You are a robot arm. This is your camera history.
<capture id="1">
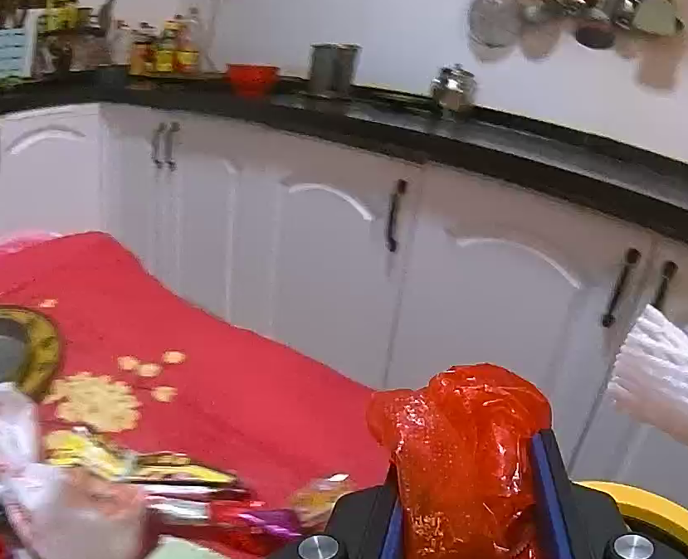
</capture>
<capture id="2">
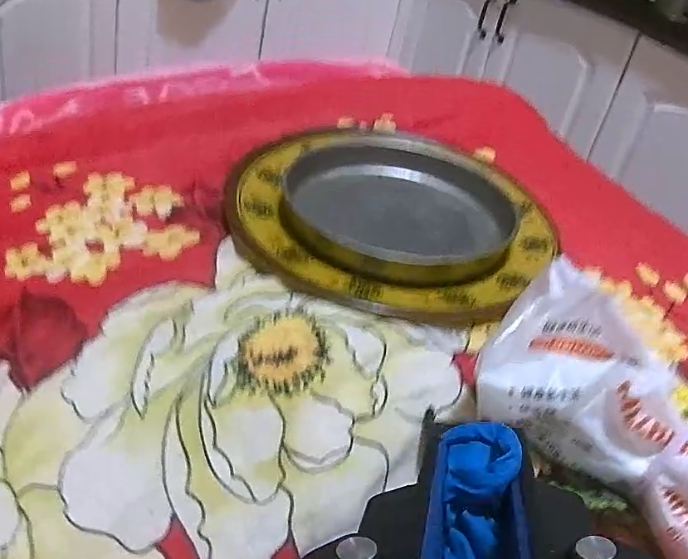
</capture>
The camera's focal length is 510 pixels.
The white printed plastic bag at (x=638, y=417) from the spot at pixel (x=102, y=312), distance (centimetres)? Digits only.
21
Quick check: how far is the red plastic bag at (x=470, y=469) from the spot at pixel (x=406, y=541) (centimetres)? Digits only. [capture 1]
2
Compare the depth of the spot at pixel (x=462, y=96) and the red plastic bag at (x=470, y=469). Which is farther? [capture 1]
spot at pixel (x=462, y=96)
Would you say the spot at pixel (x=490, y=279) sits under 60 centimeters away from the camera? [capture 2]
Yes
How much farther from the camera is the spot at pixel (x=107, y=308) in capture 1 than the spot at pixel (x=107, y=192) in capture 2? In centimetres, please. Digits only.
22
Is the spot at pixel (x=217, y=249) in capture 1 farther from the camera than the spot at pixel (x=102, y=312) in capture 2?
Yes
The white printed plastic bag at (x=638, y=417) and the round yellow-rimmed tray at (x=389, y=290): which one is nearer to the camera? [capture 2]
white printed plastic bag
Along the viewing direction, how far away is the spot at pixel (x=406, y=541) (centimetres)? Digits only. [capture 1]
9
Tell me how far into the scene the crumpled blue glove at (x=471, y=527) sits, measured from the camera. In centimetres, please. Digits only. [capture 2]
9
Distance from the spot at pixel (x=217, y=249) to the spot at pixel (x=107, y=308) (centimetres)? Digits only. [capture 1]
77
